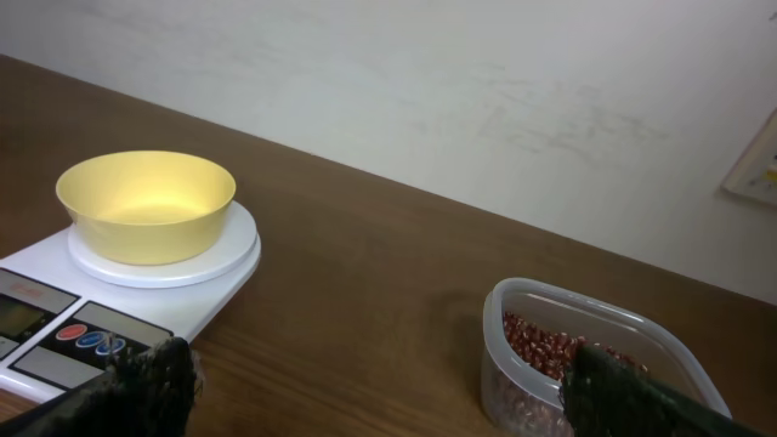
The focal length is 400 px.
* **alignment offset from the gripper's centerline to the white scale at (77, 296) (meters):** left by 0.216, down by 0.092
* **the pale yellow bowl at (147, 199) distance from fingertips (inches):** 13.3
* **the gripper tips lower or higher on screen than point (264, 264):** lower
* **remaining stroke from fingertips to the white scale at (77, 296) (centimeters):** 15.1
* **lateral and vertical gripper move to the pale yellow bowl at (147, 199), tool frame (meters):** left by 0.215, down by 0.060
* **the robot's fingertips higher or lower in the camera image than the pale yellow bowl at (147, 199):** lower
